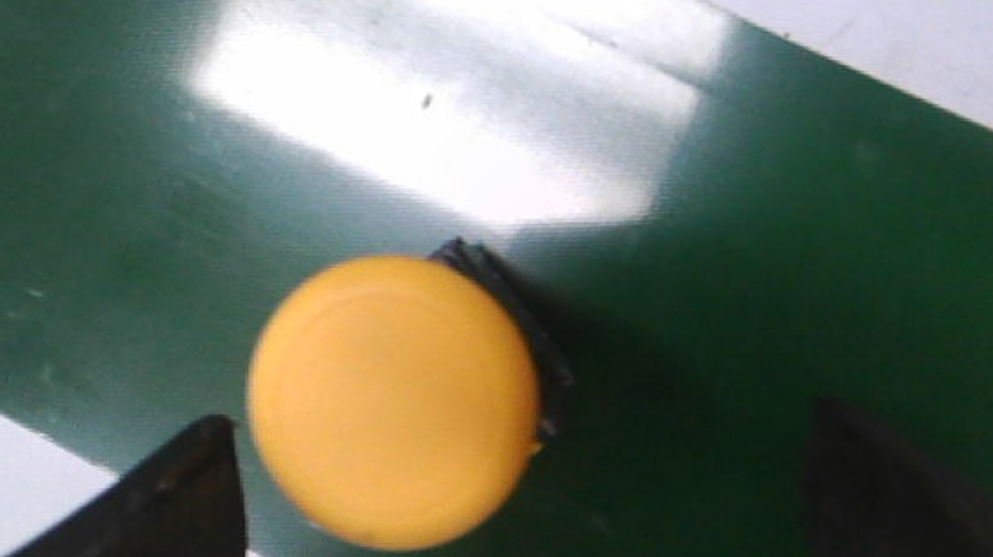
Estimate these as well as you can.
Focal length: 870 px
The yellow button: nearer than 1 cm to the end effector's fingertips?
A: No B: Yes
A
